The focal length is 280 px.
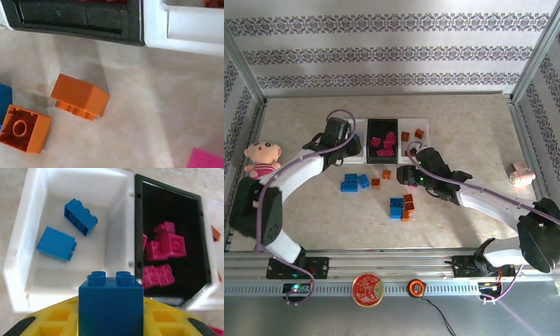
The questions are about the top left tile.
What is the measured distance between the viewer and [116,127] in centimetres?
21.5

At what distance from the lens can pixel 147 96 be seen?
0.700 ft

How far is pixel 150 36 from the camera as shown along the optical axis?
185 mm

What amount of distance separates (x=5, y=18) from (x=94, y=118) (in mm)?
113

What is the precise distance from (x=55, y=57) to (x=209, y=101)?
5.27 inches

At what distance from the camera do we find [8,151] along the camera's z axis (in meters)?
0.241

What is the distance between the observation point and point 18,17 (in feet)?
0.740

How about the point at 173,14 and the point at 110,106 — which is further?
the point at 110,106

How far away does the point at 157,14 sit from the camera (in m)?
0.175

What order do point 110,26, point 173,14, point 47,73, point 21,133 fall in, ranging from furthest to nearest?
point 47,73, point 21,133, point 110,26, point 173,14

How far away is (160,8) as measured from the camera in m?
0.173

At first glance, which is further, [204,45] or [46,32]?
[46,32]

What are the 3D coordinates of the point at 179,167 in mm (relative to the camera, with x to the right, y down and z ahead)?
(45, 57, 193)

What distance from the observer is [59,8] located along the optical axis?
20.9 centimetres

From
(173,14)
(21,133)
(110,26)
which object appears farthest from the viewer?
(21,133)

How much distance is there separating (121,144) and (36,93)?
0.091m

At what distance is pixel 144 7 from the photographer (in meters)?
0.176

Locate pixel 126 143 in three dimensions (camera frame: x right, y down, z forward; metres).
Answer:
(0.010, 0.044, 0.209)

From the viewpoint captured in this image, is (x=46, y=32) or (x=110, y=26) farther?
(x=46, y=32)

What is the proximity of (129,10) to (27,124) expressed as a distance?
0.382 ft

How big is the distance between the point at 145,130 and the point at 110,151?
1.21 inches

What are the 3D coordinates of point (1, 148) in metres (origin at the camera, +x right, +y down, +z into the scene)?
(-0.098, 0.058, 0.245)

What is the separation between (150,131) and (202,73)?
0.056 m
